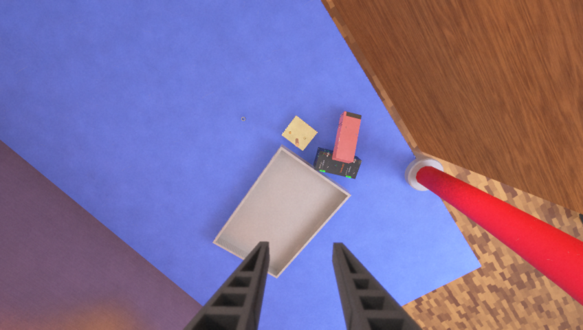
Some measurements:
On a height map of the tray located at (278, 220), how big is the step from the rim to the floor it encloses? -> 2.5 cm
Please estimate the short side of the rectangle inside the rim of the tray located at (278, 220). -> 21.0 cm
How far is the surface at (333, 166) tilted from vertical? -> 90°
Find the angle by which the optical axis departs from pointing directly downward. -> 18°
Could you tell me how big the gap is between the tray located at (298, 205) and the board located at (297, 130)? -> 1.9 cm
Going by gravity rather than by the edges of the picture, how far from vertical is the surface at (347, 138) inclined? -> 66°
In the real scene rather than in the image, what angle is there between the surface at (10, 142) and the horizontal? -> 1°
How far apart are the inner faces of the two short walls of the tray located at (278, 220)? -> 33.1 cm
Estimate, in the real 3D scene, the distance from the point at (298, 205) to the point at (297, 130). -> 20.7 cm
